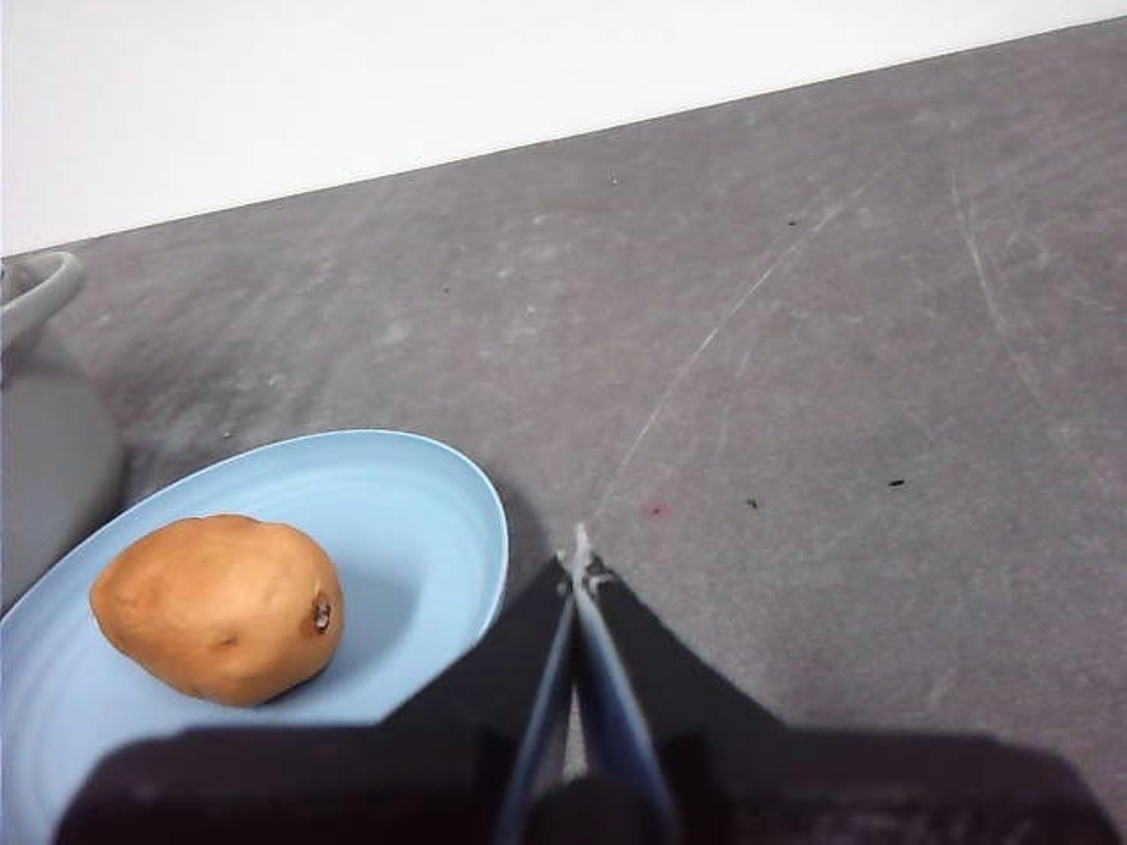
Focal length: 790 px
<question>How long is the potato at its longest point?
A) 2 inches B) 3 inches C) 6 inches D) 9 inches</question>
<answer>B</answer>
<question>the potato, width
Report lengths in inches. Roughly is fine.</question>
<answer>2 inches</answer>
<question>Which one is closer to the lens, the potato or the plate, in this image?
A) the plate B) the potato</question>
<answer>B</answer>
